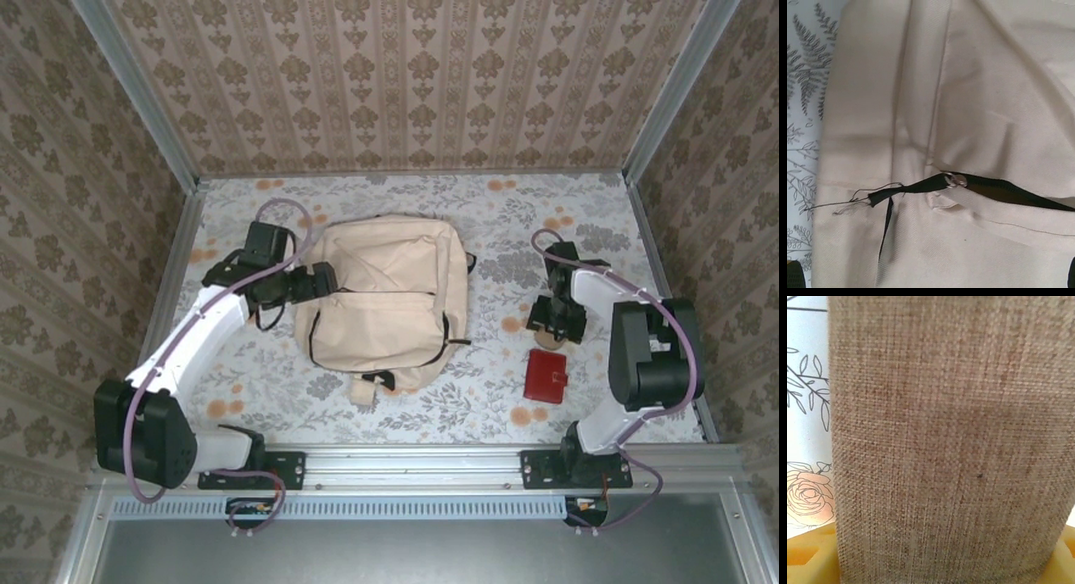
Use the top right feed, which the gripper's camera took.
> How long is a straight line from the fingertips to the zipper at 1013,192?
Around 0.103 meters
